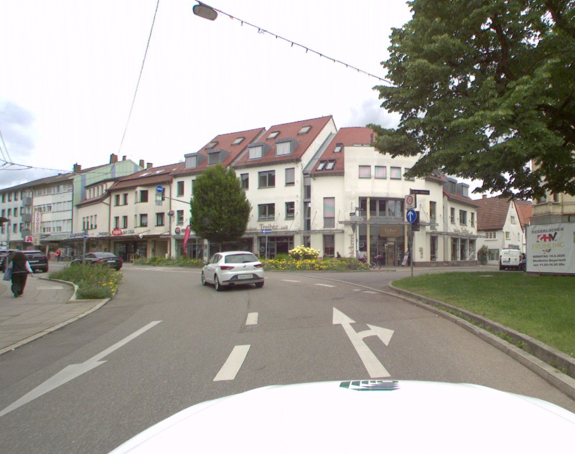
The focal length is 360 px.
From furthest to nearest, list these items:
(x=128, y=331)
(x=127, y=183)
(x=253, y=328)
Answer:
1. (x=127, y=183)
2. (x=128, y=331)
3. (x=253, y=328)

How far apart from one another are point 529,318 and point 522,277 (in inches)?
295

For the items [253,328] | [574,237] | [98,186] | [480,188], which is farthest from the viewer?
[98,186]

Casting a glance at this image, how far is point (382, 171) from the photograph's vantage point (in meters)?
31.9

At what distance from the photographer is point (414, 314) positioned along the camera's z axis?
7.33 m

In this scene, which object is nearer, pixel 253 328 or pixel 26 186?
pixel 253 328

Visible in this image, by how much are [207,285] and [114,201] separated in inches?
1589

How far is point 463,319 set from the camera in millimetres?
6284

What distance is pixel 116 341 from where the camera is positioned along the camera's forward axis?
716cm

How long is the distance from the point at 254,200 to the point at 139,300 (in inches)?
987

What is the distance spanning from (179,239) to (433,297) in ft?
123

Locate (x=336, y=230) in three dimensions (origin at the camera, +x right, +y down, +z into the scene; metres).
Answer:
(4.42, 0.33, 31.10)

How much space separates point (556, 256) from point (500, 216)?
3905 cm

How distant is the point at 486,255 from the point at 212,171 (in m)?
36.0

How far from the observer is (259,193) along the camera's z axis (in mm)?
37314

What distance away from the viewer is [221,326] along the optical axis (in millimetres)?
7709

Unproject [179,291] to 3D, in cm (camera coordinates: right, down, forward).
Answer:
(-398, 249, 1501)

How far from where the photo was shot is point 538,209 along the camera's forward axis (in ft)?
75.4

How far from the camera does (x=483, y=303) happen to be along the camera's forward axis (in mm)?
6806

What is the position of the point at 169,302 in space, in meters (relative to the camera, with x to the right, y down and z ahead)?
(-3.45, 2.31, 11.93)

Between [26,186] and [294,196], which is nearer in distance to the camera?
[294,196]

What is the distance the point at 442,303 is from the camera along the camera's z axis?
24.3 feet

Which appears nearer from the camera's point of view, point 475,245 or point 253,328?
point 253,328
